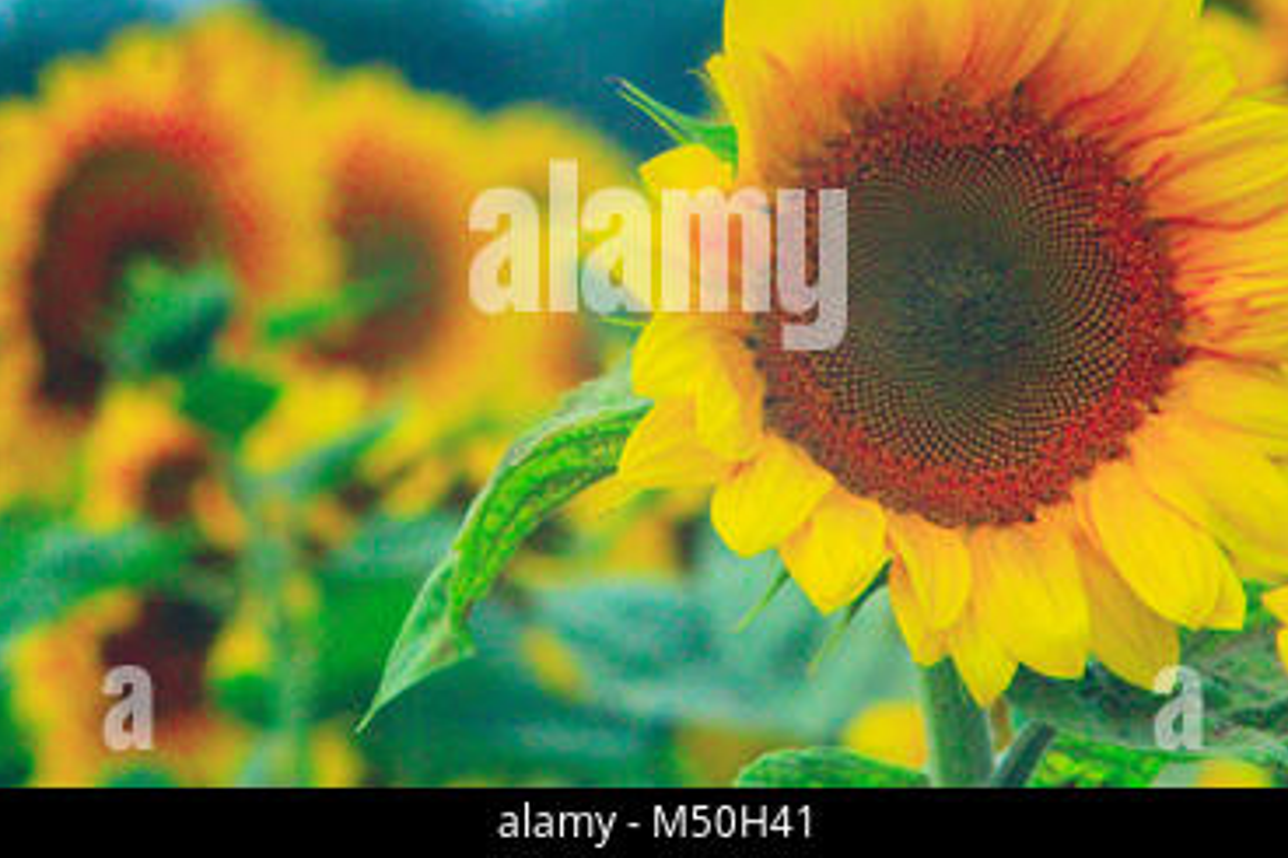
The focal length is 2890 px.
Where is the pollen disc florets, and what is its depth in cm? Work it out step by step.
Position in the image: (978, 316)
Edges: (929, 516), (1030, 113)
Size in pixels = √((1030 − 929)² + (516 − 113)²) = 415 px
Physical size ≈ 10.1 cm
Depth = focal length × physical size / size in pixels = 2890 × 10.1 / 415 = 70.3 cm
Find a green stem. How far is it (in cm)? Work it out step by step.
Position in the image: (953, 730)
Edges: (936, 663), (967, 786)
Size in pixels = √((967 − 936)² + (786 − 663)²) = 127 px
Physical size ≈ 3.1 cm
Depth = focal length × physical size / size in pixels = 2890 × 3.1 / 127 = 70.5 cm
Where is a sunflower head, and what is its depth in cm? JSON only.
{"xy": [1020, 292], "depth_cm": 71.2}
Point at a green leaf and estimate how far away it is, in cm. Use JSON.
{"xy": [1226, 709], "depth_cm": 67.4}
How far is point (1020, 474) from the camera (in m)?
0.687
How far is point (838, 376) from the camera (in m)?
0.686
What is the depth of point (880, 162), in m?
0.699
